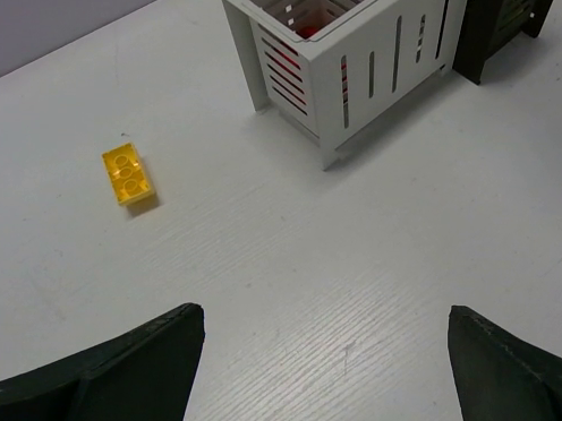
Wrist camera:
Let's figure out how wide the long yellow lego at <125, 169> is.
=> ~0.032 m
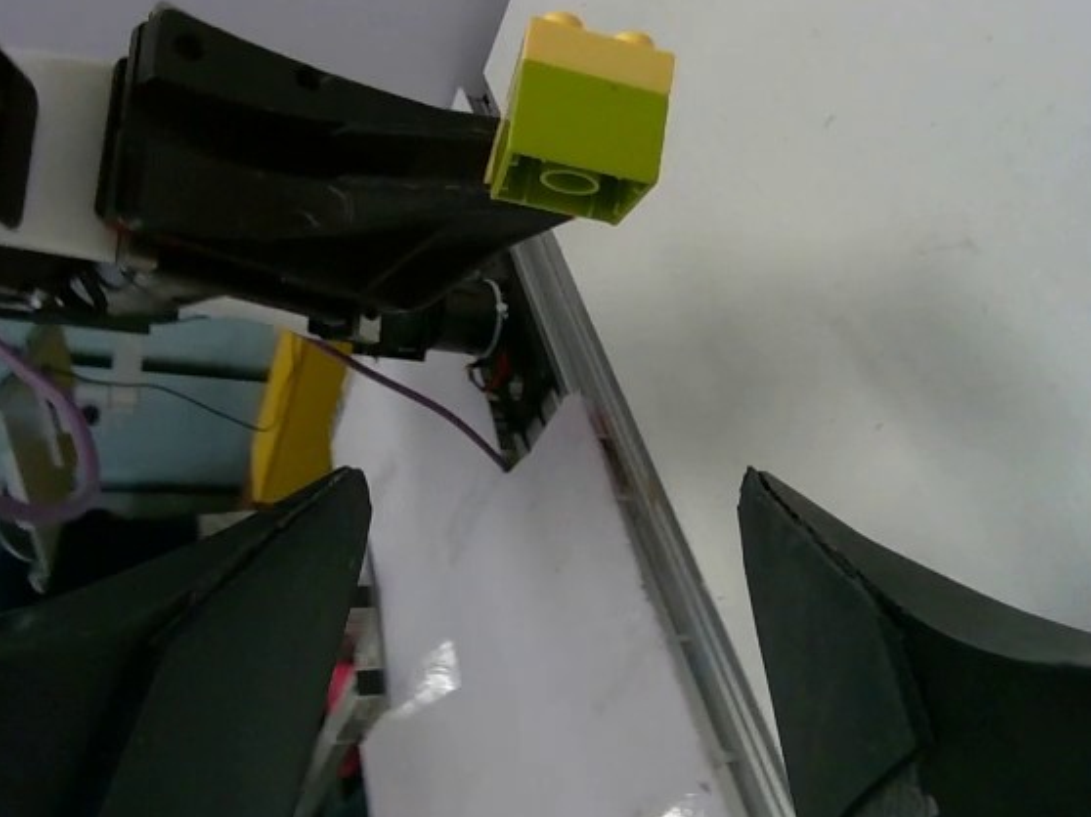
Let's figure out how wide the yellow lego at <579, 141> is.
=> ~0.032 m
